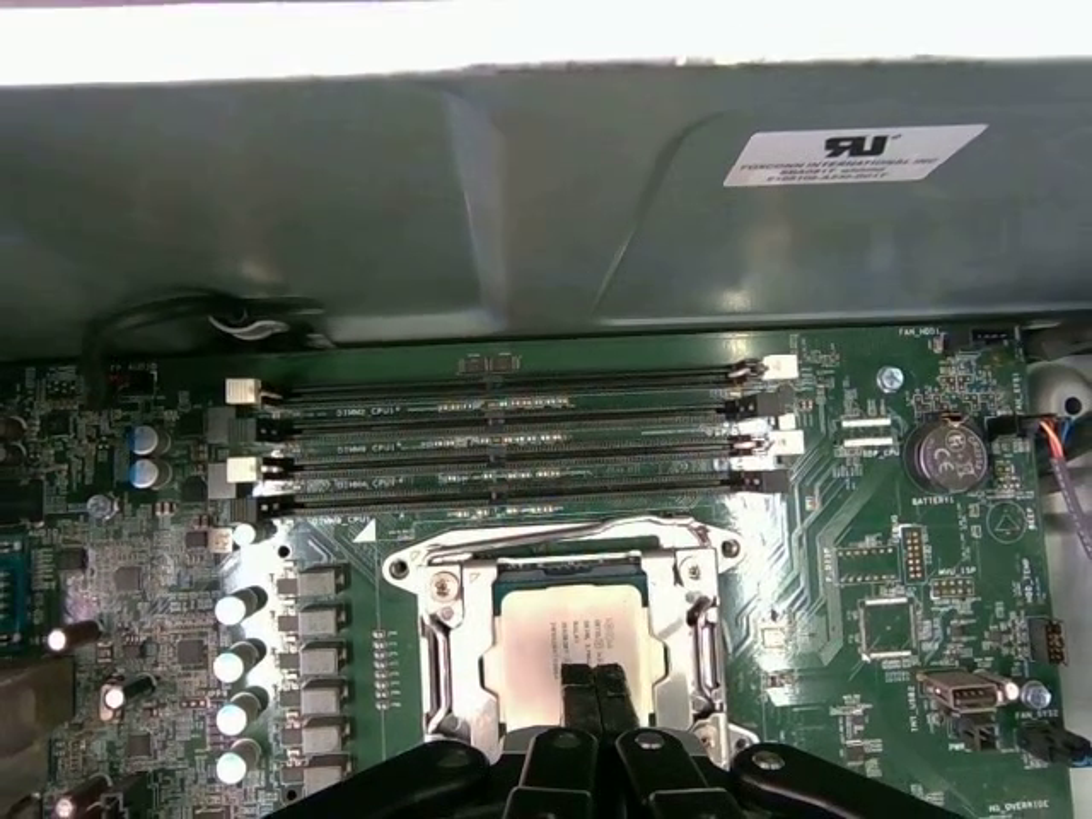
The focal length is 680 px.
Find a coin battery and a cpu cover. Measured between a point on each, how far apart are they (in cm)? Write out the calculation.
Coin battery: pixel (942, 451), depth ≈ 19.3 cm
Cpu cover: pixel (447, 656), depth ≈ 18.3 cm
Offset in the image plane ≈ 15.1 cm
Depth offset = 19.3 - 18.3 = 1.0 cm
Straight-line distance = sqrt(offset in the image plane^2 + depth offset^2) = sqrt(15.1^2 + 1.0^2) = 15.1 cm
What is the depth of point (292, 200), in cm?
10.3
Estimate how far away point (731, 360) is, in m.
0.196
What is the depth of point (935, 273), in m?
0.157
